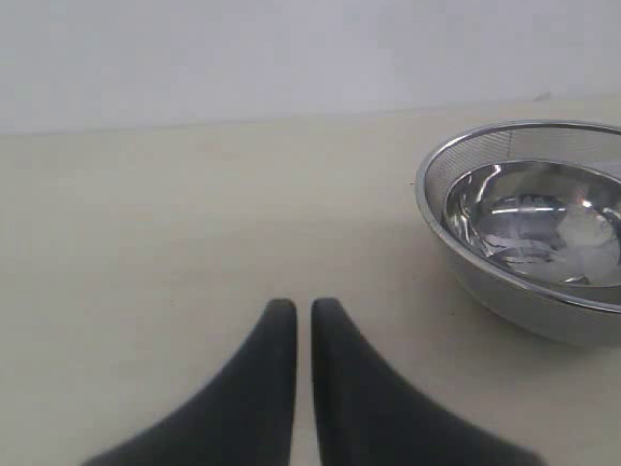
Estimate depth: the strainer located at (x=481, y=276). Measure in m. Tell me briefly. Somewhere near 0.324 metres.
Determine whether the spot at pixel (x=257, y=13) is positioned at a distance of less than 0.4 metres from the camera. No
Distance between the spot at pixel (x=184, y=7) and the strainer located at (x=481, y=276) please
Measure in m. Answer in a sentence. The distance is about 0.461 metres.
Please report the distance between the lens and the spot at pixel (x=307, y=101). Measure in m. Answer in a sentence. I'd say 0.676 metres.
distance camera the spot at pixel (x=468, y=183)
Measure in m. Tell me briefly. Estimated at 0.406 metres.
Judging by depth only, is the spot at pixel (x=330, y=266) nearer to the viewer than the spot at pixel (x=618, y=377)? No
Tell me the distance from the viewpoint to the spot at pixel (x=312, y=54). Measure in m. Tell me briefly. Around 0.639 metres.
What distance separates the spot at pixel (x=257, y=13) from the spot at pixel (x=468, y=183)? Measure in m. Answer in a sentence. The distance is about 0.344 metres.
